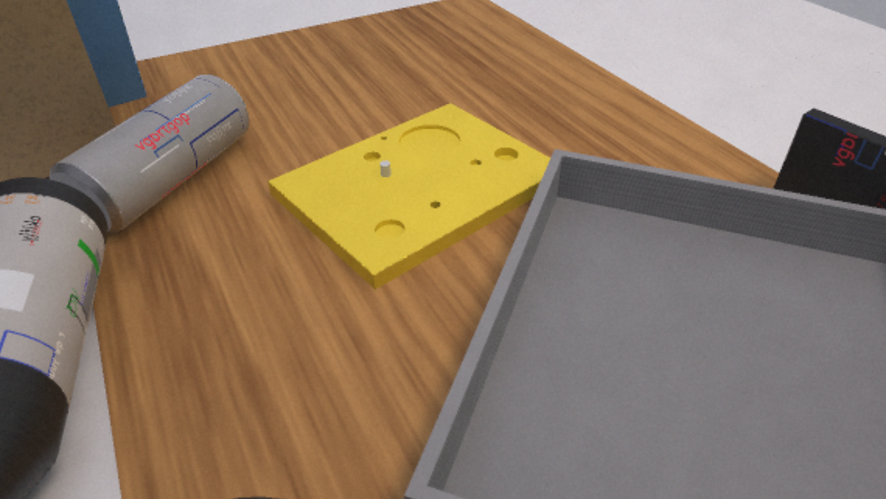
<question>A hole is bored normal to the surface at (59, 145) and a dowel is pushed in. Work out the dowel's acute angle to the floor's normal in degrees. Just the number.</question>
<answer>90</answer>
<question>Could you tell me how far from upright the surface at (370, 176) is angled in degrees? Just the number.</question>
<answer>90</answer>
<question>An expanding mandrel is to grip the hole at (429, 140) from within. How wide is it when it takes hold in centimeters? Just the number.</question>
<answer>4.5</answer>
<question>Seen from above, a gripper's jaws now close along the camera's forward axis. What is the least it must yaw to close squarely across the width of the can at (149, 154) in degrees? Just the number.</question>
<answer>66</answer>
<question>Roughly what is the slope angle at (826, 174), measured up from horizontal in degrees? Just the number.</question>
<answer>90</answer>
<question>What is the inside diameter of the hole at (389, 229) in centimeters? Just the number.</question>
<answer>1.9</answer>
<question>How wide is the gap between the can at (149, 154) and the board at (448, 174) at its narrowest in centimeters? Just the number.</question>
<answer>5.0</answer>
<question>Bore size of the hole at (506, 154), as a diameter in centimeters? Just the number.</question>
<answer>1.7</answer>
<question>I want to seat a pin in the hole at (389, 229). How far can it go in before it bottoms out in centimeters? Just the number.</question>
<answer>0.4</answer>
